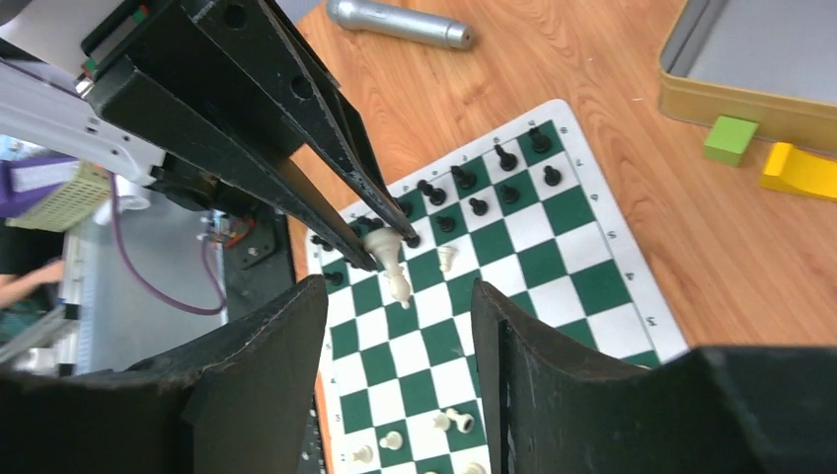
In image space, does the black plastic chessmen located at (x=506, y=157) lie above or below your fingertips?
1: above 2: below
1: above

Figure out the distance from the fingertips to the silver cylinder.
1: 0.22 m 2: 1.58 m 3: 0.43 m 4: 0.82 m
3: 0.43 m

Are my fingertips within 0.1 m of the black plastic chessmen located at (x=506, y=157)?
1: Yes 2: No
2: No

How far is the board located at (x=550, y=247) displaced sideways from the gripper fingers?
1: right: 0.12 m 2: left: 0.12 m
1: right: 0.12 m

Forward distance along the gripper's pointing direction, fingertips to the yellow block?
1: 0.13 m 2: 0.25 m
1: 0.13 m

